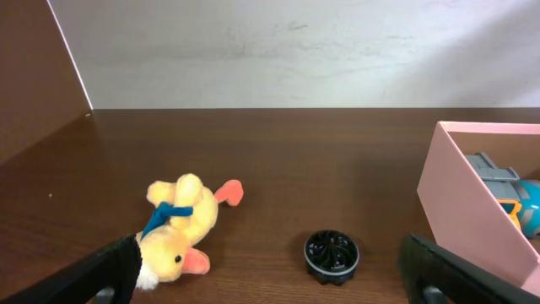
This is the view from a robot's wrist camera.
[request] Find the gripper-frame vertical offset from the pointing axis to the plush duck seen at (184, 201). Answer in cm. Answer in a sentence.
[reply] Move 9.0 centimeters down.
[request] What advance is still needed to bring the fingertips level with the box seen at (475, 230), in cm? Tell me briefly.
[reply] 9.9 centimeters in the pointing direction.
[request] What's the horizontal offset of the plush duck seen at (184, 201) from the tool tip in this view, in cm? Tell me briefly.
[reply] Roughly 8.6 centimeters to the left.
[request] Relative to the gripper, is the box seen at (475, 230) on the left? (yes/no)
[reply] No.
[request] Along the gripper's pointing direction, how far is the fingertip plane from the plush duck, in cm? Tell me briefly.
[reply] 15.1 centimeters forward.
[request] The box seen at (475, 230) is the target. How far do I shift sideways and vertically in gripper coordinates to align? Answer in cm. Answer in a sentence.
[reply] It's 16.5 centimeters to the right and 8.1 centimeters down in the gripper's frame.
